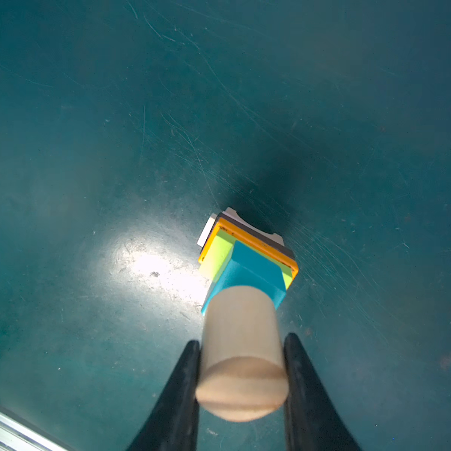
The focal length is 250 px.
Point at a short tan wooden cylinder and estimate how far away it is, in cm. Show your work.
Pixel: (241, 390)
Edge pixels: (201, 349), (283, 359)
Span in the image = sqrt((283 - 201)^2 + (359 - 349)^2) = 83 px
Real span: about 2.4 cm
Distance from the camera = focal length * real span / span in the image = 250 * 2.4 / 83 = 7.2 cm
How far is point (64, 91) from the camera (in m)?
0.238
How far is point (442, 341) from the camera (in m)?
0.244
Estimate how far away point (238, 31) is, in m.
0.213
